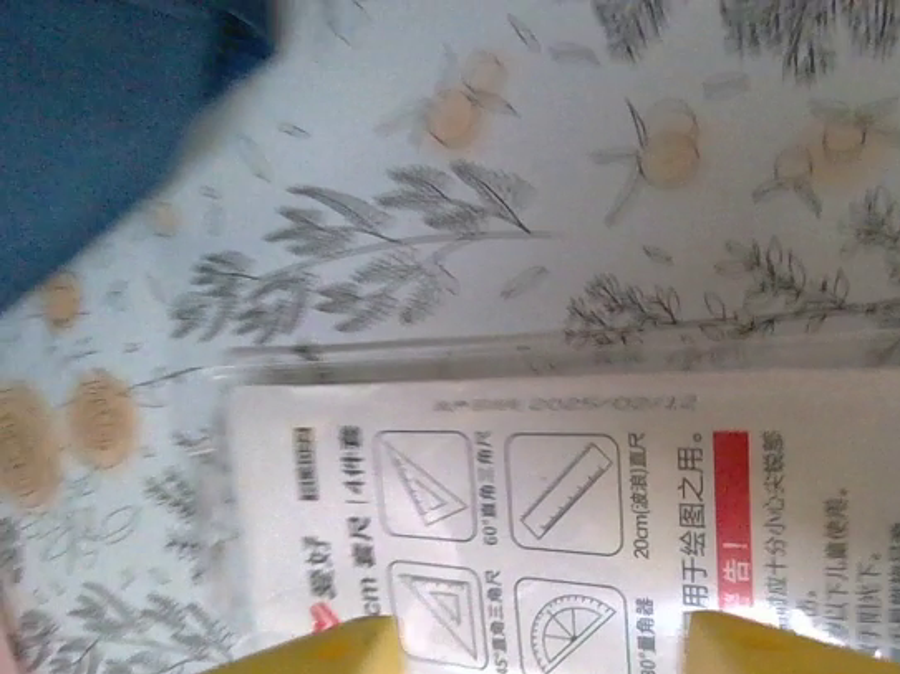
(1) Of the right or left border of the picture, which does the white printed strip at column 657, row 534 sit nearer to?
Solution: right
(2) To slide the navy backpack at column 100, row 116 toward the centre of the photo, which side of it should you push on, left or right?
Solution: left
